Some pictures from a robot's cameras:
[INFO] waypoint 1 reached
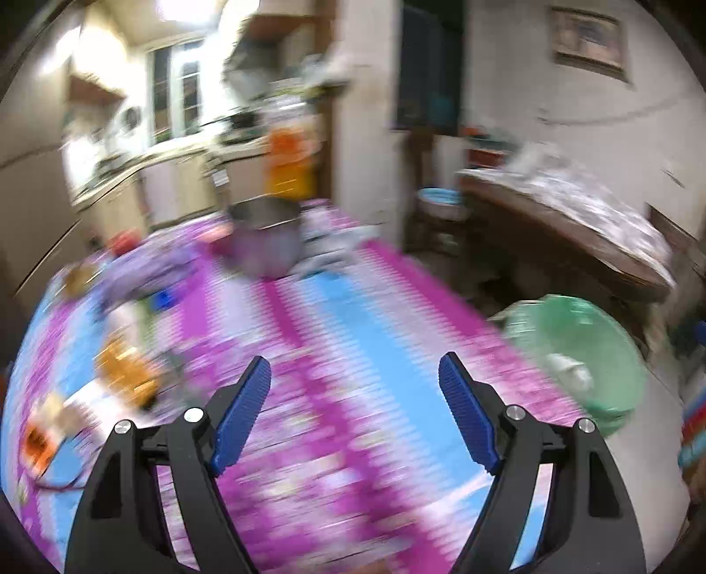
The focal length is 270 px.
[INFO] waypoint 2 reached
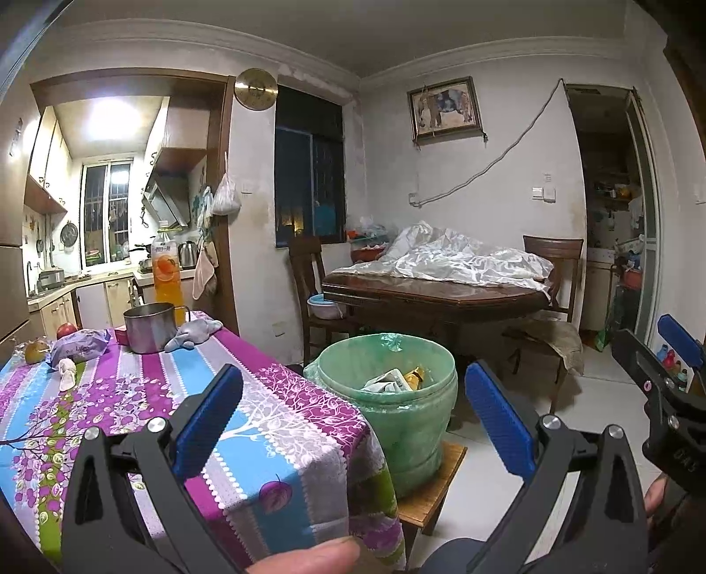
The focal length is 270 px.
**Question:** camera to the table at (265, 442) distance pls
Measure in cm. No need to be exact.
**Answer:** 26

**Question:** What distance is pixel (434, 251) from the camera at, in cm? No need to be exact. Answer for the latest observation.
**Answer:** 151

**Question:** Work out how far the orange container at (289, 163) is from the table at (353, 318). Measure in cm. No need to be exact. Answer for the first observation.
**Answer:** 33

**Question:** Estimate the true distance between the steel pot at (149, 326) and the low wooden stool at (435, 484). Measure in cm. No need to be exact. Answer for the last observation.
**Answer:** 68

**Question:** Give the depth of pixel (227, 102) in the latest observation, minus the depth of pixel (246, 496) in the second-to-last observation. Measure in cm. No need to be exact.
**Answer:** 117

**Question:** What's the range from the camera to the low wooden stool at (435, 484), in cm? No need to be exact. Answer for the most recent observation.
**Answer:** 43

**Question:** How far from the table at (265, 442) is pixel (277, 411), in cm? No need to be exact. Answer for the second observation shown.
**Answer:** 6

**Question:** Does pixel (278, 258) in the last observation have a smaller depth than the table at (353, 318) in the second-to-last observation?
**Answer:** nope

